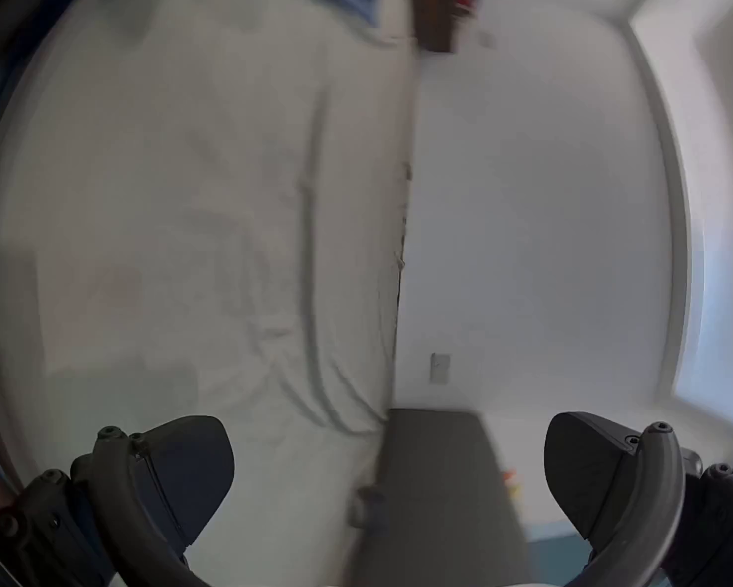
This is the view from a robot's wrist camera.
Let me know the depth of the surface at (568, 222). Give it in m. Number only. 1.32
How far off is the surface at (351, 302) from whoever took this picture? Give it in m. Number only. 0.56
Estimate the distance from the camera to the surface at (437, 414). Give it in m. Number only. 1.36
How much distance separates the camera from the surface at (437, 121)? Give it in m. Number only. 1.50
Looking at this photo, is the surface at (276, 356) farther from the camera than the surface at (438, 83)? No.
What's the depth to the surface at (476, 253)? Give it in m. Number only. 1.44
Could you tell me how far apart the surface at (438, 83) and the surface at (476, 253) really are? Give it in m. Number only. 1.19
